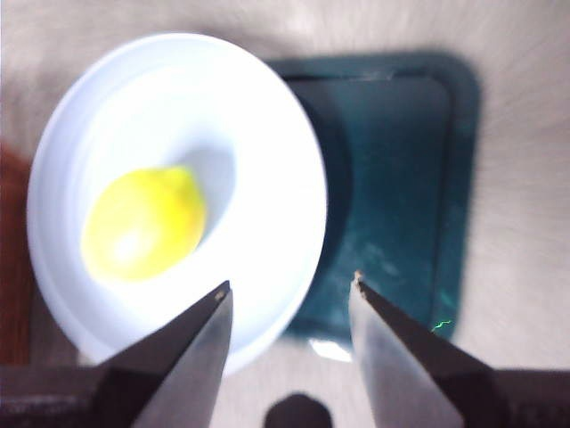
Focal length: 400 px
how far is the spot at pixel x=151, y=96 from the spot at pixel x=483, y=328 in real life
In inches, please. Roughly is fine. 9 inches.
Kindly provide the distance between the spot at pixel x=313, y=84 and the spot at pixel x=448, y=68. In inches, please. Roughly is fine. 3 inches.
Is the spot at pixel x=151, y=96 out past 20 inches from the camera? No.
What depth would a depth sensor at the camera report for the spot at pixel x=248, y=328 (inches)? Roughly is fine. 9 inches.
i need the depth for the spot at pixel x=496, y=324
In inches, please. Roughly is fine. 8 inches.
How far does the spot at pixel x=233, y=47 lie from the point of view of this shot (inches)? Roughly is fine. 8 inches.
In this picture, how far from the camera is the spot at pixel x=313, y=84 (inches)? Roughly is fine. 9 inches.
